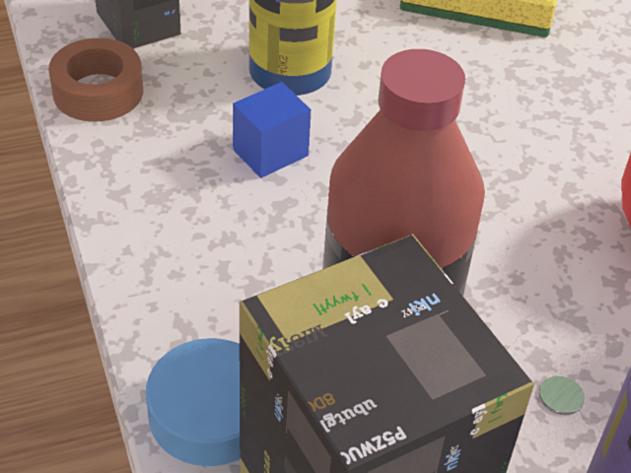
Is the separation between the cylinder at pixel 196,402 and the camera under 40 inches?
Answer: yes
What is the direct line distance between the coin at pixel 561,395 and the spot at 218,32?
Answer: 12.5 inches
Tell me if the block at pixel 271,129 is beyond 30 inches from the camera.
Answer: no
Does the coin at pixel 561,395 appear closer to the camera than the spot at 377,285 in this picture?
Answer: no
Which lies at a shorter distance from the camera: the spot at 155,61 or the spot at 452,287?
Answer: the spot at 452,287
